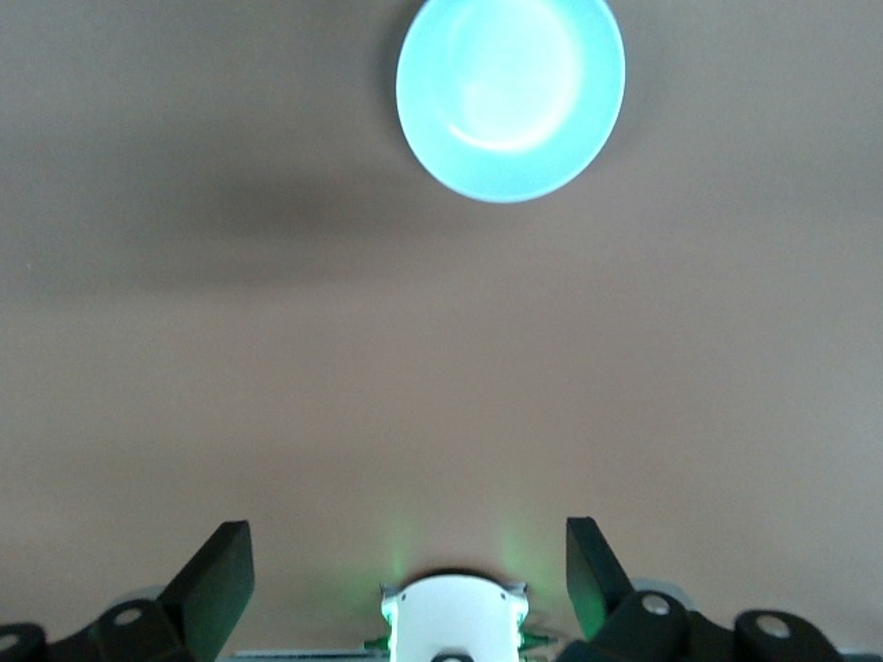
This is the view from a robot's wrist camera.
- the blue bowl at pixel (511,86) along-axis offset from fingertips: 17.0cm
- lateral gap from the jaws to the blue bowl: right 5.1cm
